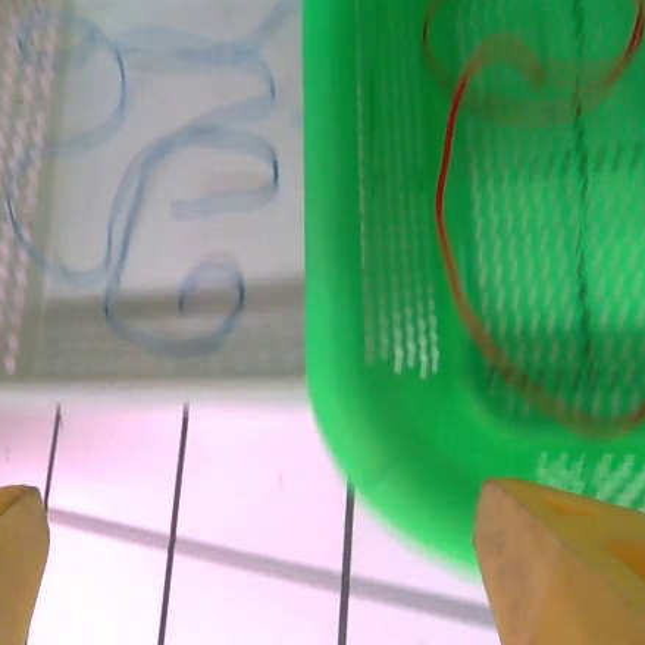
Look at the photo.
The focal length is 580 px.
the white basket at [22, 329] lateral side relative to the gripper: Left
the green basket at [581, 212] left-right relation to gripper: Right
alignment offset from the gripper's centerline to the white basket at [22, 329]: Left: 15.2 cm / down: 11.8 cm
